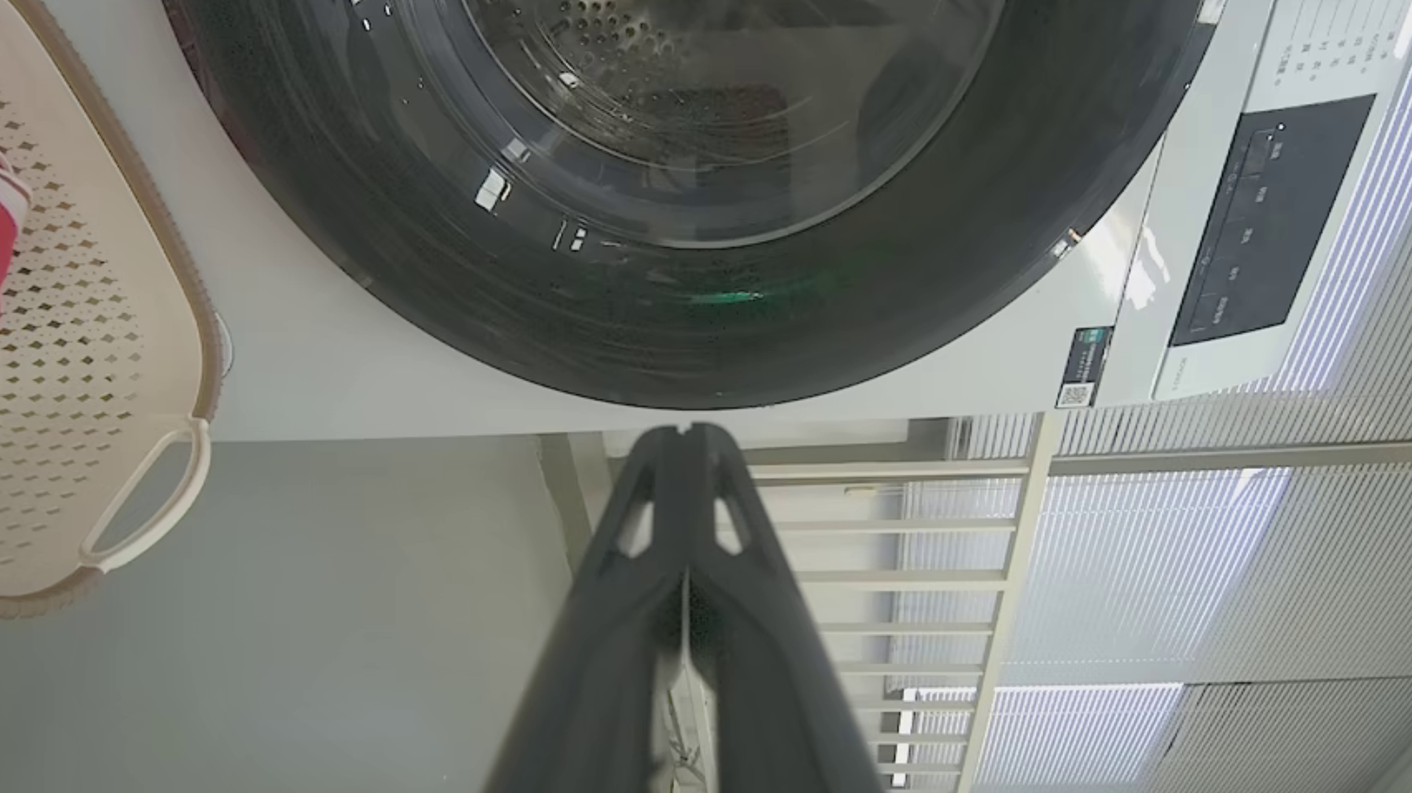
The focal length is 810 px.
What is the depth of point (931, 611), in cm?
228.2
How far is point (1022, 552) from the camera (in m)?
1.991
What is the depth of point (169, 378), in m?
0.520
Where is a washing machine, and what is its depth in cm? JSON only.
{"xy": [744, 65], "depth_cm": 46.8}
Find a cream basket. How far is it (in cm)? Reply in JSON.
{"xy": [90, 396], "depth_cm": 51.3}
